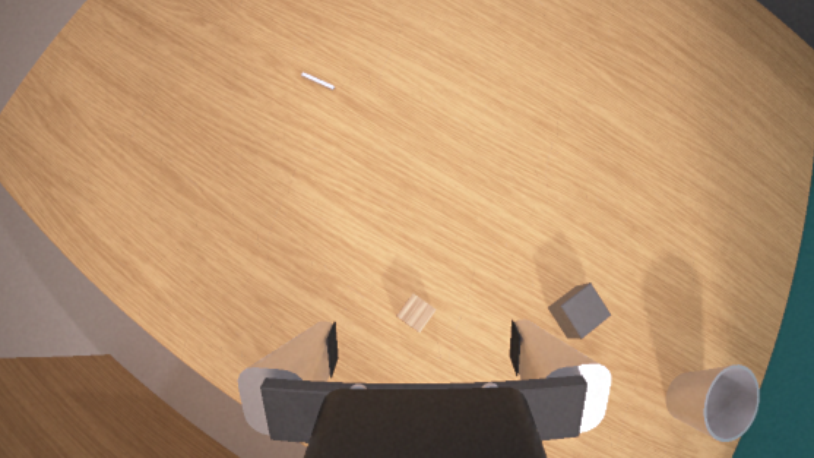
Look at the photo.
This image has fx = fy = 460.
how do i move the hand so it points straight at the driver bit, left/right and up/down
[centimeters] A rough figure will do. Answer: left 11; up 12
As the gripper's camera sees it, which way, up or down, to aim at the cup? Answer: down
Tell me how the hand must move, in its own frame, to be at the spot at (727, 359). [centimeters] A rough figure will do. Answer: right 34; down 17; forward 23
